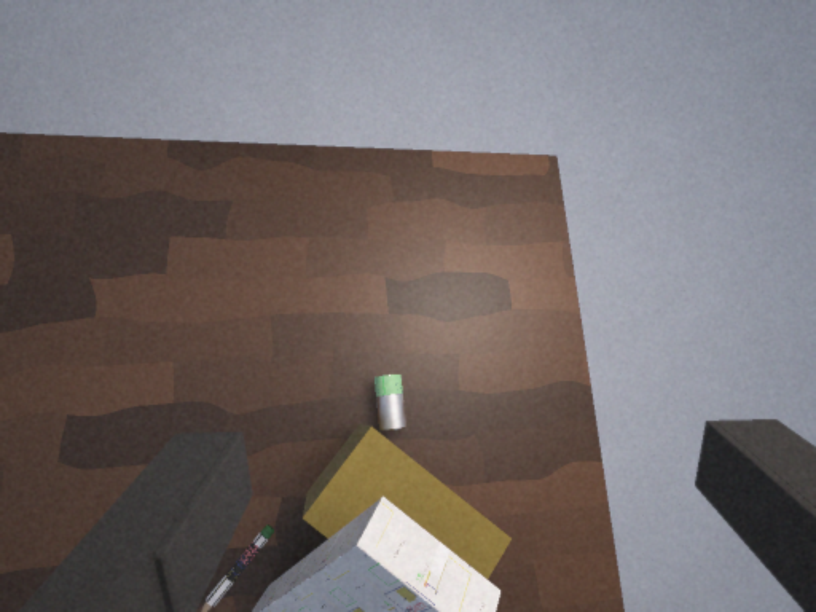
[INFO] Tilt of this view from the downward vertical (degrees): 17°
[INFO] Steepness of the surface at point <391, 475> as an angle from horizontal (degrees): 0°
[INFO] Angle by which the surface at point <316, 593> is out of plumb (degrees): 34°
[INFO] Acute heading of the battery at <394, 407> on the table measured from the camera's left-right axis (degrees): 83°
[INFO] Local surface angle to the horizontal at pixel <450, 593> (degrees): 34°
